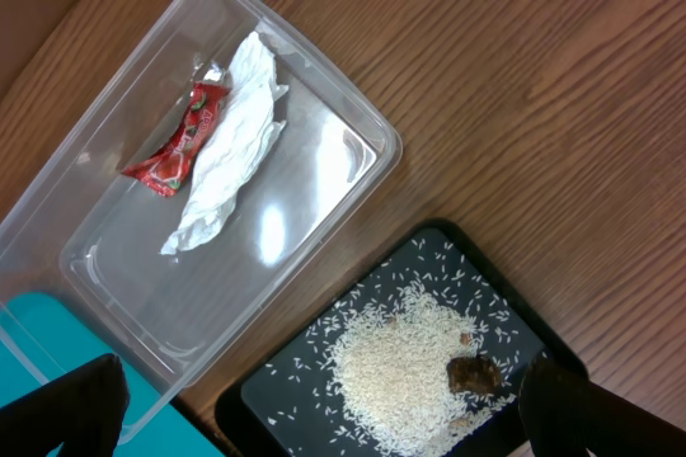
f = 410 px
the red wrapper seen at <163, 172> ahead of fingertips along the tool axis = 11 inches
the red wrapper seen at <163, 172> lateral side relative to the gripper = Left
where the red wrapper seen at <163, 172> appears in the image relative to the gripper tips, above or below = Above
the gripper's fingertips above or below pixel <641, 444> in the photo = Above
